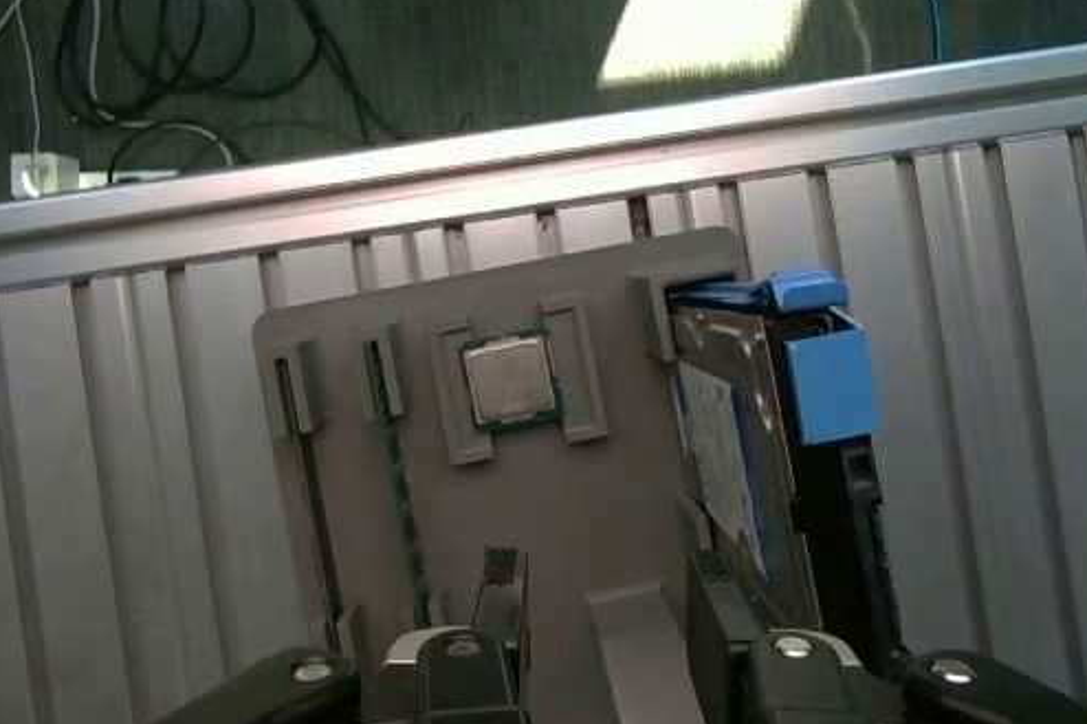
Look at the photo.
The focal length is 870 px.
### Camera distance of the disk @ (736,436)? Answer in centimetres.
I'd say 26.5 centimetres.

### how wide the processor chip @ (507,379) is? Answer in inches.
Somewhere near 1.4 inches.

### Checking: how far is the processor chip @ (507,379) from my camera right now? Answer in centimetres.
It's about 35.3 centimetres away.

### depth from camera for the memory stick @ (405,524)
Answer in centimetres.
Somewhere near 34.9 centimetres.

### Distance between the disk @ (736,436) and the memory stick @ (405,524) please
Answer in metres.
Looks like 0.152 metres.

